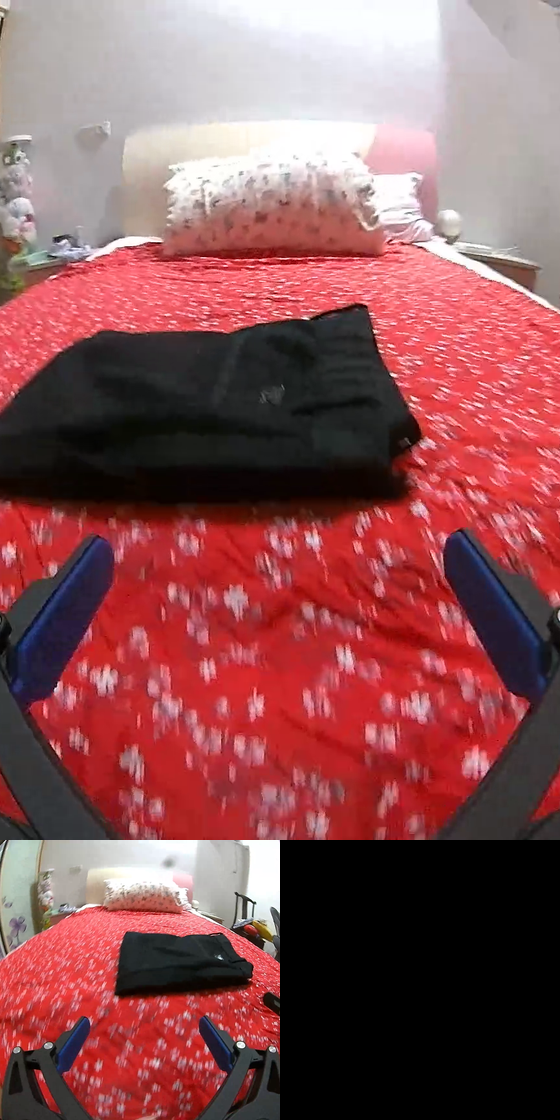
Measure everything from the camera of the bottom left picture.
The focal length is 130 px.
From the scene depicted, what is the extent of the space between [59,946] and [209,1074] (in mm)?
536

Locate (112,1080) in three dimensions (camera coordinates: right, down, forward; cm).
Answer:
(-3.0, 10.4, 10.5)

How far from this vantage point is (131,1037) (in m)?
0.15

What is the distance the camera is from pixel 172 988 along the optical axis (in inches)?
7.92

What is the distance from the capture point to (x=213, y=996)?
20.0 cm

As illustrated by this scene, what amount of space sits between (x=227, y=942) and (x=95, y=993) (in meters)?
0.36

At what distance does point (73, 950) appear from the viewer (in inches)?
15.04

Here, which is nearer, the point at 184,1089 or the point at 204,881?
the point at 184,1089

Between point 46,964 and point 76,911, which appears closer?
point 46,964

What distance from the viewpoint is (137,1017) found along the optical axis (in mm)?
167

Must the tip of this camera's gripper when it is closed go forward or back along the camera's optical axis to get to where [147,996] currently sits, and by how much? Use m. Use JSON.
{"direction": "forward", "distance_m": 0.065}

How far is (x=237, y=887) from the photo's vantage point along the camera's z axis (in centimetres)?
146.1

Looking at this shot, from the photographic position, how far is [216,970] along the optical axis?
0.22 m

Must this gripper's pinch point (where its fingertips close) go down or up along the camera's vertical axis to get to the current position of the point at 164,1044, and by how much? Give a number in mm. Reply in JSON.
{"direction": "down", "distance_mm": 40}

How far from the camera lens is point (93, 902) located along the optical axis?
58.82 inches

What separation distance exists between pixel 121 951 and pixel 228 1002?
0.23 meters

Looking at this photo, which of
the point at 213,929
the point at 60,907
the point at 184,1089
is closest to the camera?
the point at 184,1089

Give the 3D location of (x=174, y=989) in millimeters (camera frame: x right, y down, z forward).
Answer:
(53, 15, 203)

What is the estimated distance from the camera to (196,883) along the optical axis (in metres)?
1.49

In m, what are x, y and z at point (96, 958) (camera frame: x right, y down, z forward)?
(-0.115, -0.057, 0.335)

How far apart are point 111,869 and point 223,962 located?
6.192 feet

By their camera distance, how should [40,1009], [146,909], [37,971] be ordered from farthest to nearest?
1. [146,909]
2. [37,971]
3. [40,1009]

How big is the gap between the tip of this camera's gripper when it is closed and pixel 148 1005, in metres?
0.05

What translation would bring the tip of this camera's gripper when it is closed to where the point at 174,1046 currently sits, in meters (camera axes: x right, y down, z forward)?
(0.036, 0.042, 0.007)

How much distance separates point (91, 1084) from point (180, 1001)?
0.16 m

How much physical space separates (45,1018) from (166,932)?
544 millimetres
